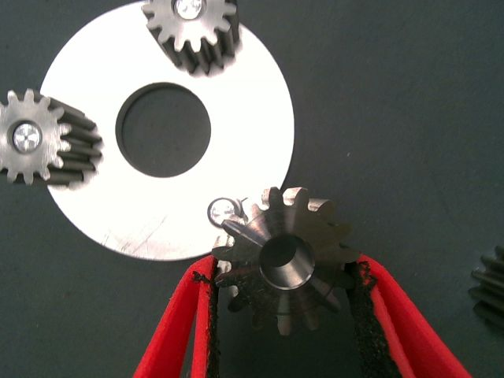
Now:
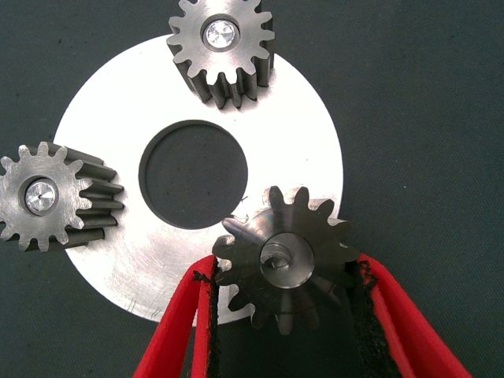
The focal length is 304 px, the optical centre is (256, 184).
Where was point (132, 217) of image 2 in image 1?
[108, 165]
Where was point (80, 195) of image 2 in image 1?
[61, 139]
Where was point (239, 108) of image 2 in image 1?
[207, 73]
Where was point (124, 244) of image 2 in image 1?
[100, 188]
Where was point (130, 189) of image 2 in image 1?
[107, 140]
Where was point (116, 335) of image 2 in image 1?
[92, 265]
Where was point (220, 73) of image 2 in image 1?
[186, 41]
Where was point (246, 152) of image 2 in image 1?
[210, 114]
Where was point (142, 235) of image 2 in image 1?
[117, 181]
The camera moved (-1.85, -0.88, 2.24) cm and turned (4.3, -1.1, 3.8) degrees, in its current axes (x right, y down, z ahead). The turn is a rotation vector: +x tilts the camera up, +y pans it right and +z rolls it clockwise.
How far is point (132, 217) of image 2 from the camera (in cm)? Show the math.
In image 1: (108, 165)
Lens distortion: small
Without the rotation = (108, 165) rotated by (-4.3, 1.1, -3.8) degrees = (115, 197)
Disparity in y = 197 - 217 = -20 px
Pixels from centre = 197 - 184 = 13 px
Depth = (focal length * move down - pixels from centre * move ahead) / disparity = (304 * (-0.88) - 13 * 2.24) / (-20) = (-267.52 - 29.12) / (-20) = -296.64 / (-20) = 14.8 cm
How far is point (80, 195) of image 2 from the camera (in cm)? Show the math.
In image 1: (61, 139)
Lens distortion: small
Without the rotation = (61, 139) rotated by (-4.3, 1.1, -3.8) degrees = (69, 175)
Disparity in y = 175 - 195 = -20 px
Pixels from centre = 175 - 184 = -9 px
Depth = (focal length * move down - pixels from centre * move ahead) / disparity = (304 * (-0.88) - (-9) * 2.24) / (-20) = (-267.52 - (-20.16)) / (-20) = -247.36 / (-20) = 12.4 cm
